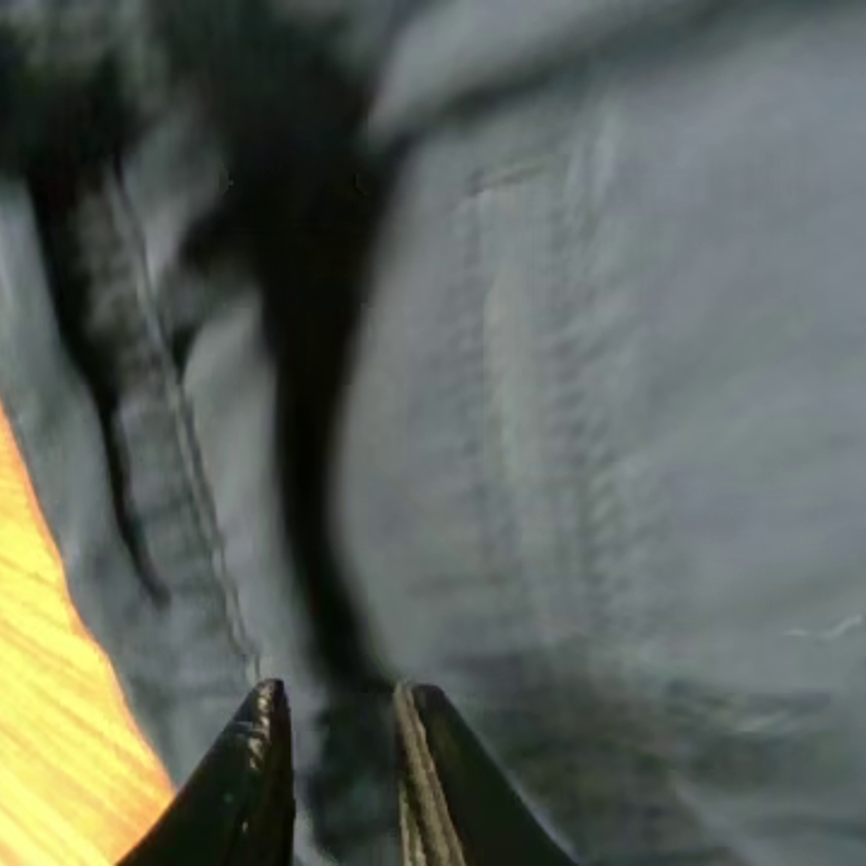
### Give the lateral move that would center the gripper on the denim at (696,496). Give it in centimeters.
4.7 cm right

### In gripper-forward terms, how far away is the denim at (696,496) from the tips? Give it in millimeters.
24 mm

